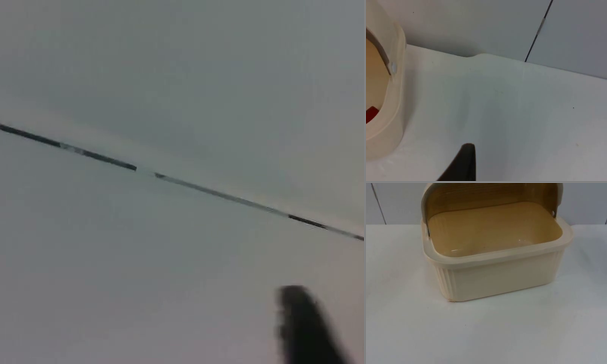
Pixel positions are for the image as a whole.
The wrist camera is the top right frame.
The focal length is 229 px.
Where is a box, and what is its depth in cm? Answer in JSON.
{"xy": [388, 94], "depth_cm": 35.7}
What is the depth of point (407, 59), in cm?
57.8
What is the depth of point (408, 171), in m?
0.44
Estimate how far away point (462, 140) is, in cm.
48.4
